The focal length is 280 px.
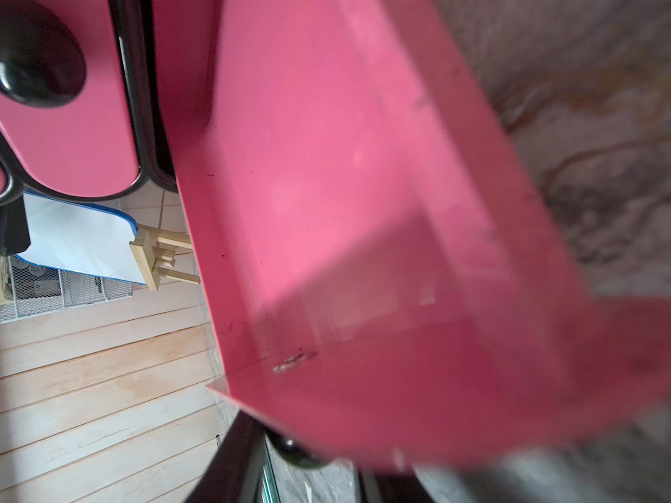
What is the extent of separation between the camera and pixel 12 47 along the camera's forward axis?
0.269ft

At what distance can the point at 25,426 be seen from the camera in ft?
1.707

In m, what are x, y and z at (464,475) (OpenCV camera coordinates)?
(0.035, 0.057, 0.081)

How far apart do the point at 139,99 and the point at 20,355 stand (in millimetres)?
727

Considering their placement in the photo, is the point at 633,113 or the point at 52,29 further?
the point at 52,29

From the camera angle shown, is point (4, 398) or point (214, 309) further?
point (4, 398)

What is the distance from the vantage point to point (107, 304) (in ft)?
2.004

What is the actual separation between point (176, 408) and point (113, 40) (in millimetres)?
782

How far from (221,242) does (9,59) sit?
10.3 cm

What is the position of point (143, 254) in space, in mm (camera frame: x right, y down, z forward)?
(-245, 4, 336)

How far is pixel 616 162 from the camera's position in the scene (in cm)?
4.8

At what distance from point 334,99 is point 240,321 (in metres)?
0.124

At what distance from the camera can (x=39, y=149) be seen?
0.409 feet

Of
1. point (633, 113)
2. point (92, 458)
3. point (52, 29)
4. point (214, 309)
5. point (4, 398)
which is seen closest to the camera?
point (633, 113)

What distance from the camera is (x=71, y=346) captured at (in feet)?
1.865

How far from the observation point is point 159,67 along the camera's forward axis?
13.8cm

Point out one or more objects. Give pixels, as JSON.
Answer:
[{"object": "bottom drawer", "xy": [359, 218]}]

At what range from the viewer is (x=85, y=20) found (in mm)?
97
